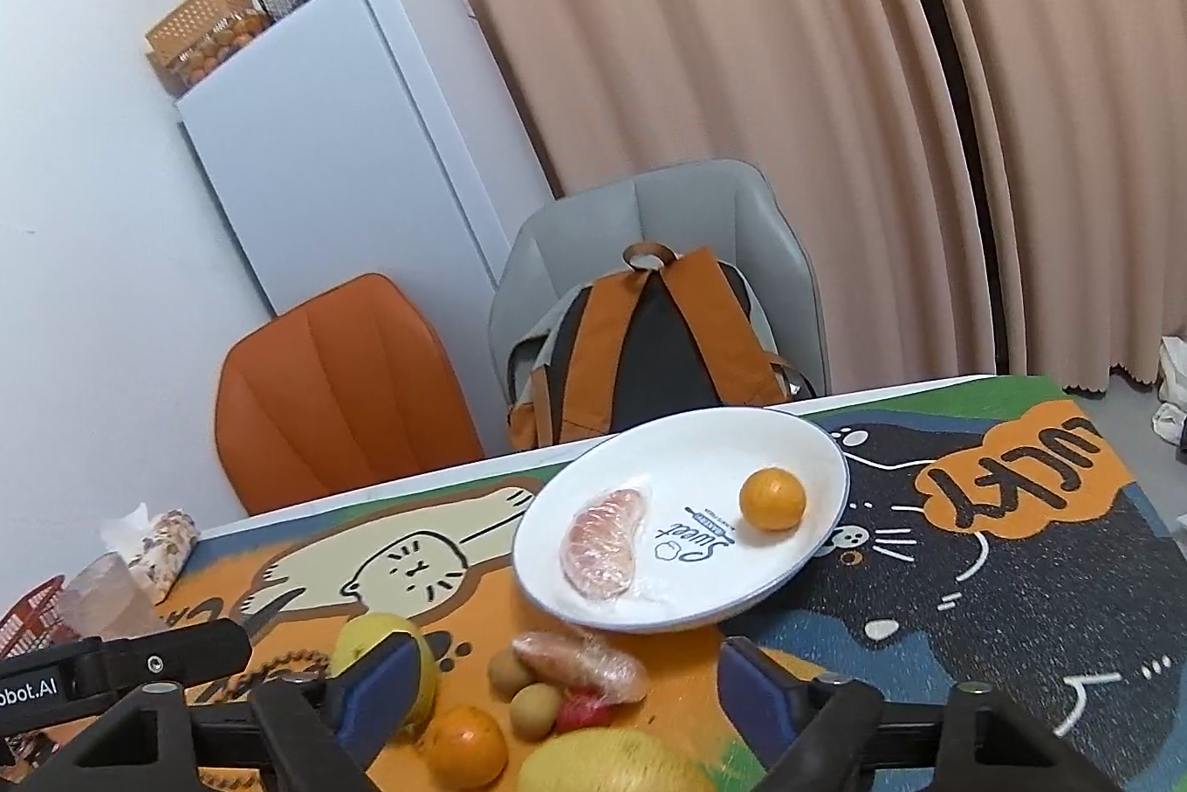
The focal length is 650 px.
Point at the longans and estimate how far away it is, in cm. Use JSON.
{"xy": [531, 708], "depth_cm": 30.8}
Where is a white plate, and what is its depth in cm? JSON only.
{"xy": [801, 437], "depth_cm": 38.7}
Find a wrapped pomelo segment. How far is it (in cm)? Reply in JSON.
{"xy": [605, 551], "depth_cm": 38.7}
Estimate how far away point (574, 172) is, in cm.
138.8
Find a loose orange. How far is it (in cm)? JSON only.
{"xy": [467, 747], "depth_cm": 28.8}
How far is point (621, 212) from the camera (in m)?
0.861
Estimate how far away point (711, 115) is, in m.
1.253
